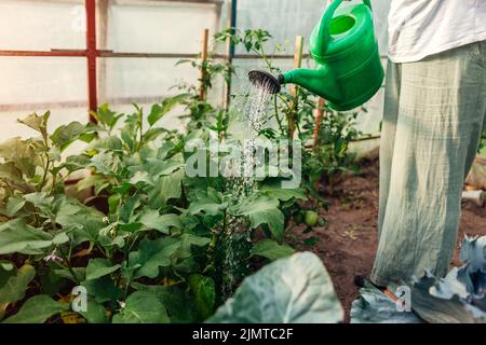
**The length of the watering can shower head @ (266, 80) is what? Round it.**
0.1 m

